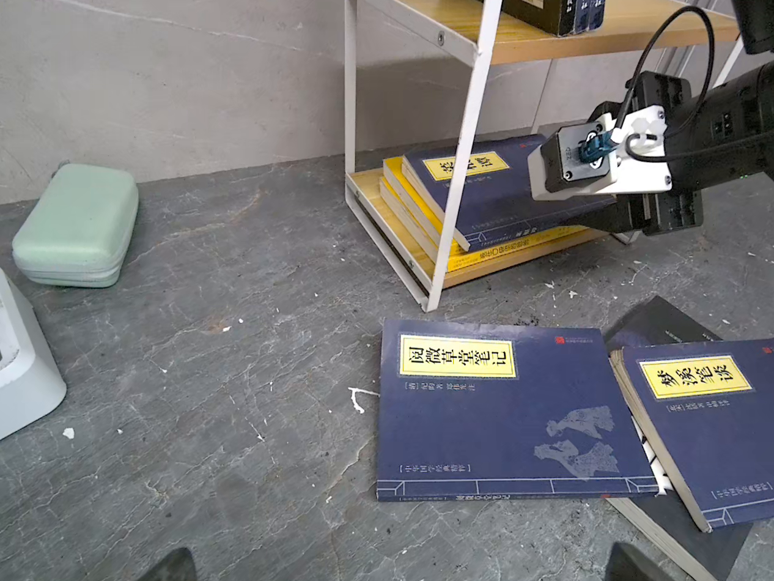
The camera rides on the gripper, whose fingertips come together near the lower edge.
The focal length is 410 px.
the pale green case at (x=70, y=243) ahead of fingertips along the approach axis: 296 mm.
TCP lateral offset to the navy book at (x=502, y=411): Right by 80 mm.
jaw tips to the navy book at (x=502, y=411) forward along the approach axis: 197 mm.
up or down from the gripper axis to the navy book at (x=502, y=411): Down.
